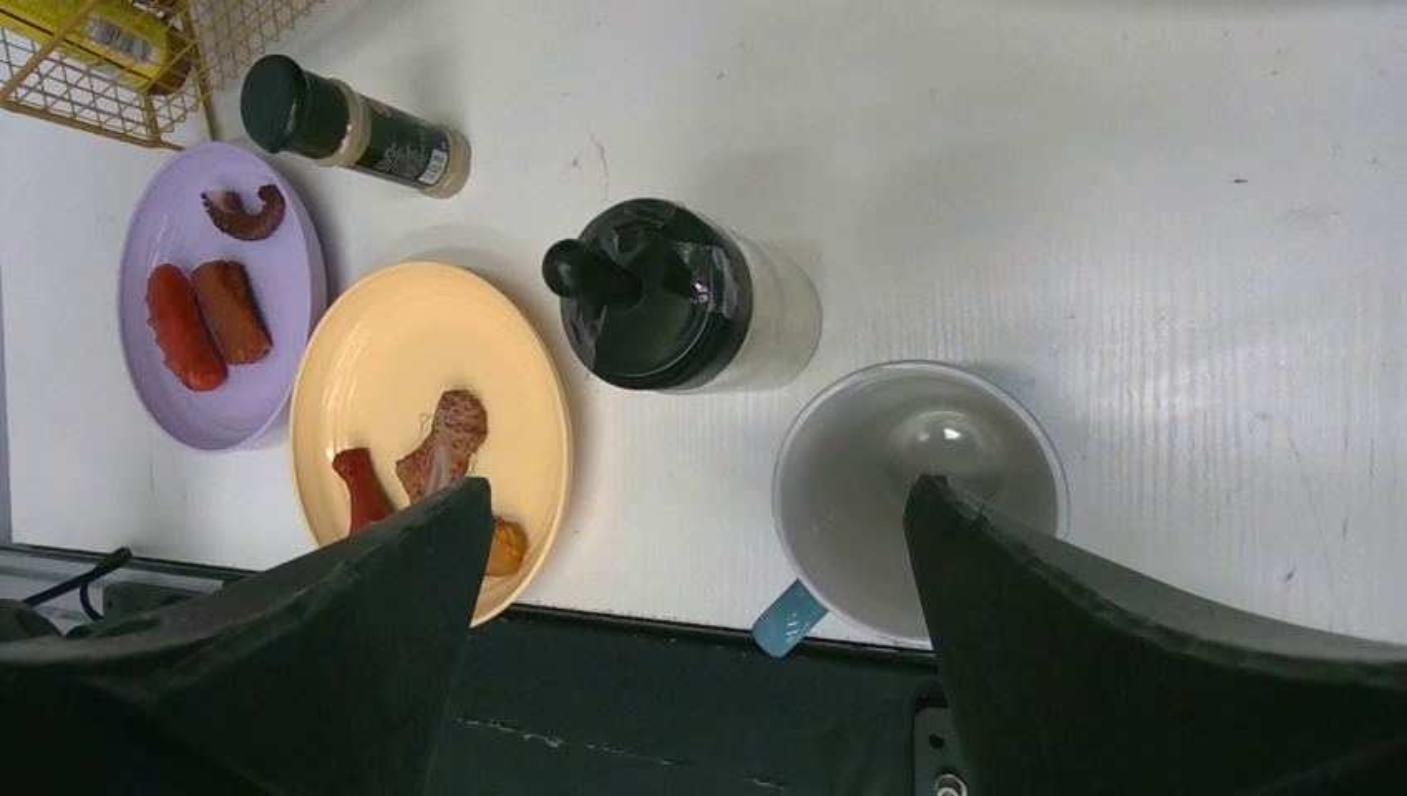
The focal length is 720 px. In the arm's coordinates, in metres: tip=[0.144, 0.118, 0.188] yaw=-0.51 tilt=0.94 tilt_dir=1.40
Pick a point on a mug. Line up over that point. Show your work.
Mug: pixel (911, 418)
Spot straight below the gripper: (811, 458)
Error right in the picture ≈ 0.018 m
Error up in the picture ≈ 0.010 m
Picture right, in the arm's axes = (cos(yaw), sin(yaw)) = (cos(-0.51), sin(-0.51)) = (0.873, -0.488)
Picture up, in the arm's axes = (-sin(yaw), cos(yaw)) = (0.488, 0.873)
Move = error right · picture right + error up · picture up = 0.018 · (0.873, -0.488) + 0.010 · (0.488, 0.873) = (0.021, 0.000) m
New position = tip + move = (0.144, 0.118) + (0.021, 0.000) = (0.165, 0.118) m
Length of the move = √(0.021² + 0.000²) = 0.021 m
Lined up already (within 0.02 m)? 0.021 ≥ 0.02, so no
